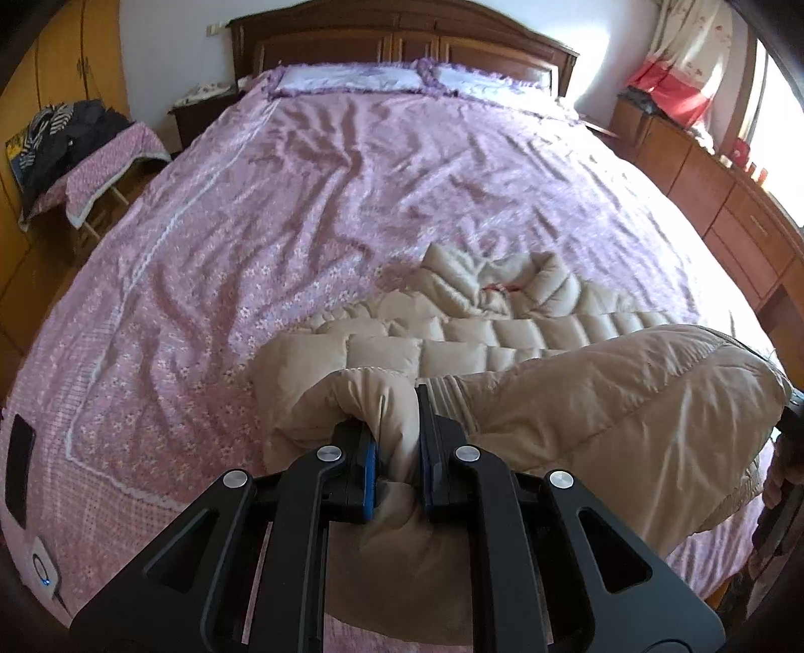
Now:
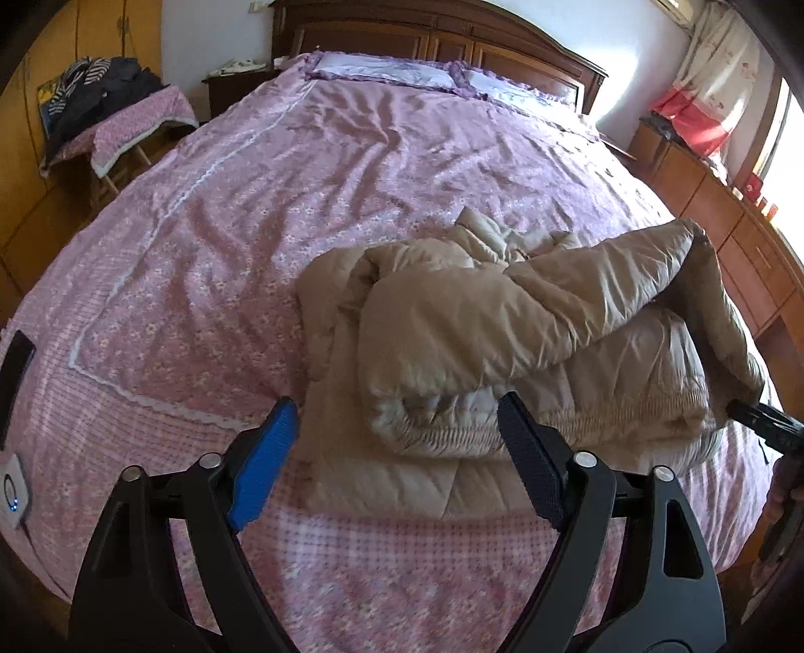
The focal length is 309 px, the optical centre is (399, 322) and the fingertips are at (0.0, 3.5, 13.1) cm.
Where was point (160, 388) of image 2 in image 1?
[148, 481]
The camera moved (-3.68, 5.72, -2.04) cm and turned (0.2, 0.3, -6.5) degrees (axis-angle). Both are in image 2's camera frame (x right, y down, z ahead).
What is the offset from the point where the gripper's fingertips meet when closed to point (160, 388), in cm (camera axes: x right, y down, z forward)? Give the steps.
Match in image 1: (148, 481)
Lens distortion: too large to triangulate
Depth ~ 18.5 cm
Right of the camera ~ -18.9 cm
Down from the camera ~ 5.2 cm
Offset = (right, down, depth) - fingertips = (-18.9, 5.2, 18.5) - (0.0, 3.5, 13.1) = (-18.9, 1.7, 5.4) cm
Between the fingers? no
